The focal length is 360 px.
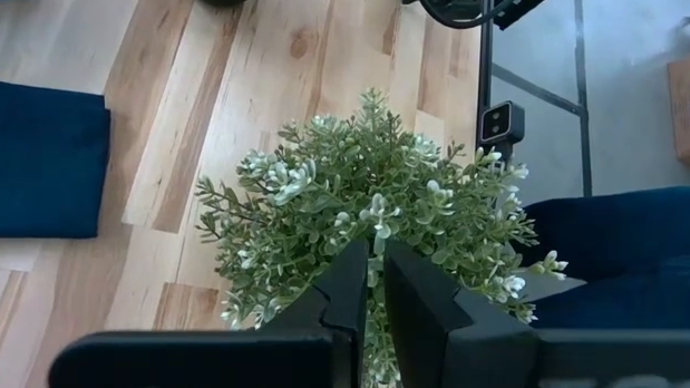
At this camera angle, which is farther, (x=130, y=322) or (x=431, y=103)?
(x=431, y=103)

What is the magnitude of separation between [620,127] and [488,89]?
97.87 inches

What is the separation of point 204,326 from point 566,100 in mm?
2471

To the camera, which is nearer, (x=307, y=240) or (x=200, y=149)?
(x=307, y=240)

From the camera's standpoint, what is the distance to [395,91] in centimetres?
43.6

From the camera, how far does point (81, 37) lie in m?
0.307

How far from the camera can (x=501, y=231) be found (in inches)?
7.08

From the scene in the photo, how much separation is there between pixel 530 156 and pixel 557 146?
0.264 m

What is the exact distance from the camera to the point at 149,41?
33.0 cm

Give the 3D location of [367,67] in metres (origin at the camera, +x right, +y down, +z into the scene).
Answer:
(0.026, -0.149, 0.426)

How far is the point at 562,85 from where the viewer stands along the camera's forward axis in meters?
2.182

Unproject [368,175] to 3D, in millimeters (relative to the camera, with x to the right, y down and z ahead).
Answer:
(12, -9, 184)

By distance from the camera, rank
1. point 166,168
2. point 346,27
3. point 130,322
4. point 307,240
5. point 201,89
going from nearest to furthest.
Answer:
point 307,240 → point 130,322 → point 166,168 → point 201,89 → point 346,27

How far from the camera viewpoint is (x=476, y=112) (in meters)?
0.488

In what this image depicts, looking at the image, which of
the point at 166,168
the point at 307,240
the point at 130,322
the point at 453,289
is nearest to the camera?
the point at 453,289

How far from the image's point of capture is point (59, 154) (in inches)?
10.68

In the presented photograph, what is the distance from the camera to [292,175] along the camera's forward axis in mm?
156

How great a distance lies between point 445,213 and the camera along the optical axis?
6.26 inches

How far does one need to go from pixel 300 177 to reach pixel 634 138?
3021 millimetres

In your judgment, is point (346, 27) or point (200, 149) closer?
point (200, 149)

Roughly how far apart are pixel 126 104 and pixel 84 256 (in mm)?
131

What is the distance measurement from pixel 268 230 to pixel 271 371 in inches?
6.34

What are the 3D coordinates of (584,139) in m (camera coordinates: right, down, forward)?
(1.453, -0.327, 2.160)
